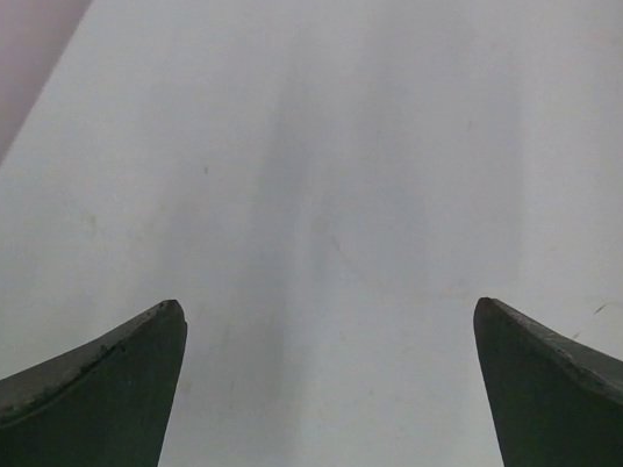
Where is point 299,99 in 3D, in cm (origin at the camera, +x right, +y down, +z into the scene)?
(-0.7, -8.7, 32.9)

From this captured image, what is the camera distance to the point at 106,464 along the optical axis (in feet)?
0.32

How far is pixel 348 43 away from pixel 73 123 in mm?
196

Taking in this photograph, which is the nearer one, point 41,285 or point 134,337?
point 134,337

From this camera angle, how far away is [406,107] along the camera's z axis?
1.028 ft

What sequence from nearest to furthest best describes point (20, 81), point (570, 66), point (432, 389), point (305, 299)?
point (432, 389) → point (305, 299) → point (570, 66) → point (20, 81)

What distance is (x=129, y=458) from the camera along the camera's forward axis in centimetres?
10.8

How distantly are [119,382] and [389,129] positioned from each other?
0.24 metres

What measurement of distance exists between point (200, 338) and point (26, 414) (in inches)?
7.50

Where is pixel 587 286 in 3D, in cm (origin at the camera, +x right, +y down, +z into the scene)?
(13.8, 2.6, 24.1)

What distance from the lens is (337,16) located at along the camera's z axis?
362 mm

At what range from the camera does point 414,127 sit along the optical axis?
304 millimetres

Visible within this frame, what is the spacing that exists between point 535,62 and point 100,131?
0.945ft

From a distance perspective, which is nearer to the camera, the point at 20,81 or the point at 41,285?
the point at 41,285

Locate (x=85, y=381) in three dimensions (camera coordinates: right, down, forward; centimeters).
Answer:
(-4.0, 2.7, 9.0)

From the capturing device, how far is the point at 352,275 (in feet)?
0.87

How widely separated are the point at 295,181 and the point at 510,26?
0.18 m

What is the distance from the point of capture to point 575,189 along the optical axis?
26.7cm

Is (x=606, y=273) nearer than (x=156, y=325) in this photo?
No

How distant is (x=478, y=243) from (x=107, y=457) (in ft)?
0.69

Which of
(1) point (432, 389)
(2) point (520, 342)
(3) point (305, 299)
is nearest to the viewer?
(2) point (520, 342)

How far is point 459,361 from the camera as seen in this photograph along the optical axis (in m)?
0.23

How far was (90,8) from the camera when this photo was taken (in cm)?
40.9
